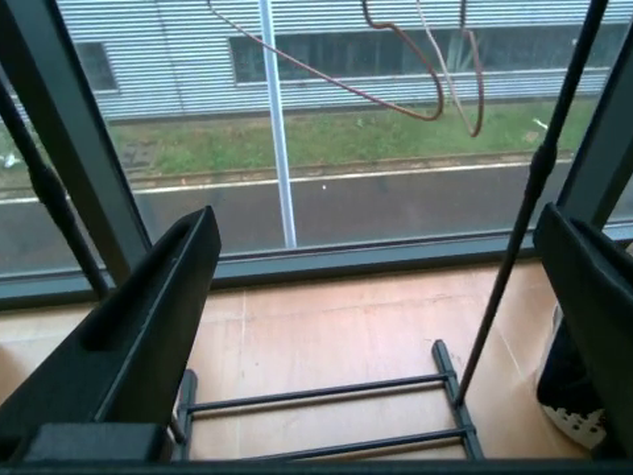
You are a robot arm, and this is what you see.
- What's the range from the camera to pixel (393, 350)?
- 1129mm
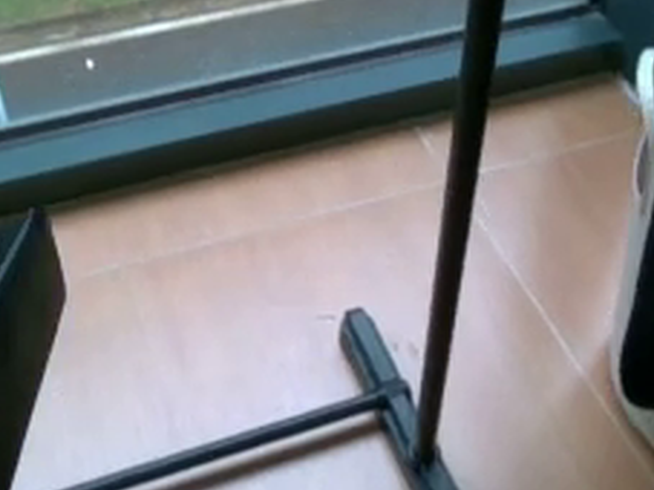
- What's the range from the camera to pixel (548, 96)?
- 1327mm
